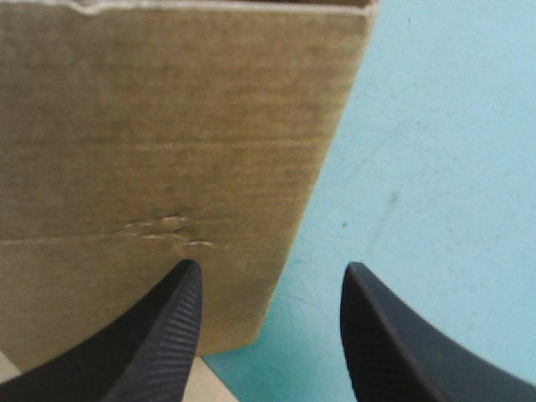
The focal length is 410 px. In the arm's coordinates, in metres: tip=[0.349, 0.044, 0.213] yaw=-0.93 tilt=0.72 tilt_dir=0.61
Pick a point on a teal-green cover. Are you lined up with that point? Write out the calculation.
Teal-green cover: at (435, 150)
Spot straight below the gripper: (260, 314)
Offset right in the picture: about 0.118 m
Offset up in the picture: about 0.112 m
Picture right, in the arm's axes = (cos(yaw), sin(yaw)) = (cos(-0.93), sin(-0.93)) = (0.598, -0.802)
Picture up, in the arm's axes = (-sin(yaw), cos(yaw)) = (0.802, 0.598)
Move = offset right * picture right + offset up * picture up = 0.118 * (0.598, -0.802) + 0.112 * (0.802, 0.598) = (0.160, -0.028) m
Target = tip + move = (0.349, 0.044) + (0.160, -0.028) = (0.509, 0.016) m
Distance to move = sqrt(0.160^2 + (-0.028)^2) = 0.162 m
Lined up (within 0.02 m)? 0.162 >= 0.02, so no
